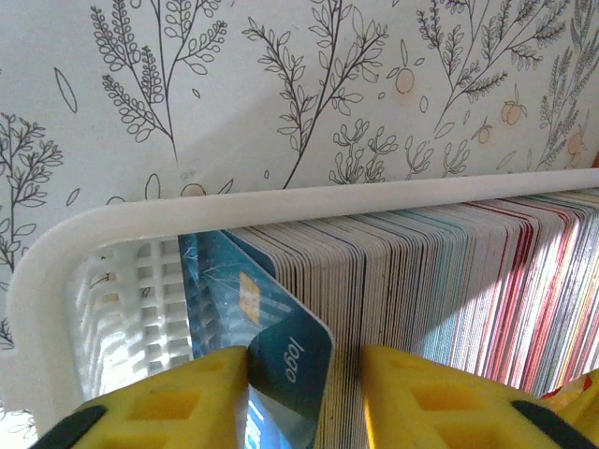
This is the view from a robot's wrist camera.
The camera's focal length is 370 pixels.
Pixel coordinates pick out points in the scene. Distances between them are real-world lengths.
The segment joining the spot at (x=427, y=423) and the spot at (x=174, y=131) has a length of 3.8 inches.
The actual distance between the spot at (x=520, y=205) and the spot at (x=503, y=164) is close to 2.6 inches.
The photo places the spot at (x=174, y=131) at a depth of 4.3 inches.
